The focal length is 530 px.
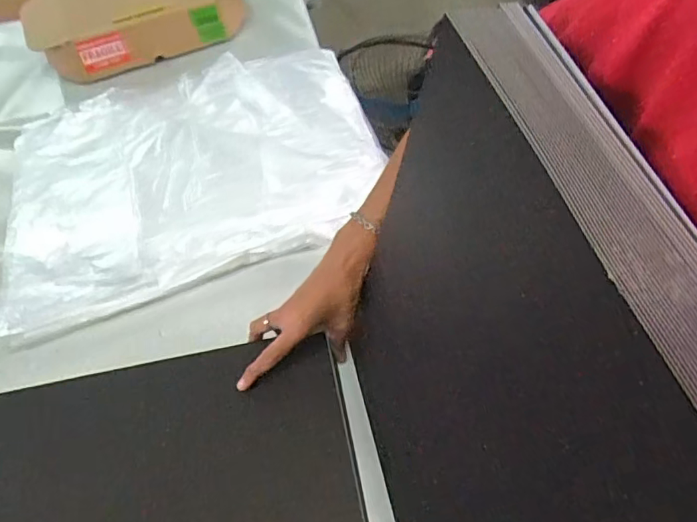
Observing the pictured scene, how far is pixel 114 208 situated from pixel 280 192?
0.225 metres

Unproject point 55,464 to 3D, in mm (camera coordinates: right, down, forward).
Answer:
(-281, 195, 516)

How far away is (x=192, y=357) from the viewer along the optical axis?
1.834 ft

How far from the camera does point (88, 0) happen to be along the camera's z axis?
93.2 centimetres

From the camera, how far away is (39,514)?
0.500 metres

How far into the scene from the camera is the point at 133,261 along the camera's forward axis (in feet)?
2.125

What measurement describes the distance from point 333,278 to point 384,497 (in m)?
0.212

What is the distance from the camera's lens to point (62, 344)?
59.6 cm

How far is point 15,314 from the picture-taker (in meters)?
0.613

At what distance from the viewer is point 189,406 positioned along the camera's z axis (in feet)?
1.799

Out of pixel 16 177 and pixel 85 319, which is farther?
pixel 16 177

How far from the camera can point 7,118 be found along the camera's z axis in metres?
0.801

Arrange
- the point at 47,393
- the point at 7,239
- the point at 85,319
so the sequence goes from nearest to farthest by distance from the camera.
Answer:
1. the point at 47,393
2. the point at 85,319
3. the point at 7,239

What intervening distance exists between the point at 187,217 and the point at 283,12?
49.5 cm

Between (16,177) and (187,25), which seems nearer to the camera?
(16,177)

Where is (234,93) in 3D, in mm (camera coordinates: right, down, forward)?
(-176, -257, 807)

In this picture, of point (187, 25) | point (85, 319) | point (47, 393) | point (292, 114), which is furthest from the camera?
point (187, 25)

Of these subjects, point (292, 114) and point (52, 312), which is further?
point (292, 114)

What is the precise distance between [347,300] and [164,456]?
0.240 m

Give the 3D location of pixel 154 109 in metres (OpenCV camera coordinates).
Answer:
(-0.299, -0.233, 0.808)

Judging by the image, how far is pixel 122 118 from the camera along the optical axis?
79.5 centimetres

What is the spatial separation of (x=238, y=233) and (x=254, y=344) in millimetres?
146

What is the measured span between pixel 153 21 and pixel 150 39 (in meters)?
0.043
